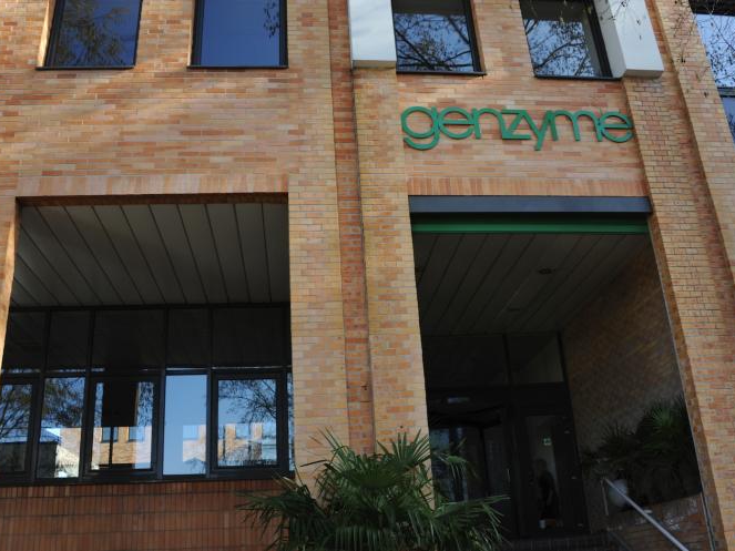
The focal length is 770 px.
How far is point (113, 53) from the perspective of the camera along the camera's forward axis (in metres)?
8.87

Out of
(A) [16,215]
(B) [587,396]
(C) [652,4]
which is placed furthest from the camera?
(B) [587,396]

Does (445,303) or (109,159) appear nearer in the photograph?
(109,159)

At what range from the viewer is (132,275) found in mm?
9729

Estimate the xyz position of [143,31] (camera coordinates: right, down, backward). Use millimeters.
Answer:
(-2508, -2734, -8703)

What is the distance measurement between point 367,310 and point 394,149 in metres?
1.82

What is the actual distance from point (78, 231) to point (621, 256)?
20.9 ft

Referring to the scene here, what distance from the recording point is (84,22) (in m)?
9.10

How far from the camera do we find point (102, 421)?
10234mm

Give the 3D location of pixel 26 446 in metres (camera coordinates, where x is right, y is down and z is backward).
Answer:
(-4.42, 2.21, -10.08)

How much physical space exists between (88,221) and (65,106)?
3.99 ft

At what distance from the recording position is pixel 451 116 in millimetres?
8449

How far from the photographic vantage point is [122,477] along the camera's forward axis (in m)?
9.90

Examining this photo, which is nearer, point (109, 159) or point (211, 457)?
point (109, 159)

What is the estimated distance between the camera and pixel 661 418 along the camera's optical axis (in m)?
8.37

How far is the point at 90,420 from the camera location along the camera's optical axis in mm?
10222

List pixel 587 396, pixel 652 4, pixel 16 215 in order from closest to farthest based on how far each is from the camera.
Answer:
1. pixel 16 215
2. pixel 652 4
3. pixel 587 396

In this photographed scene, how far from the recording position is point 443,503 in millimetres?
6327

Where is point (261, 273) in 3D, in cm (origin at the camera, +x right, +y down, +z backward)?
(-137, -3, -993)

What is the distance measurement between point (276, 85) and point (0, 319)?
3672 millimetres

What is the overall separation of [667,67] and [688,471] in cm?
469

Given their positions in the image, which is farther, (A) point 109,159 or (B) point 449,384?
(B) point 449,384

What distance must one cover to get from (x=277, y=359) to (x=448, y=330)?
2821 mm
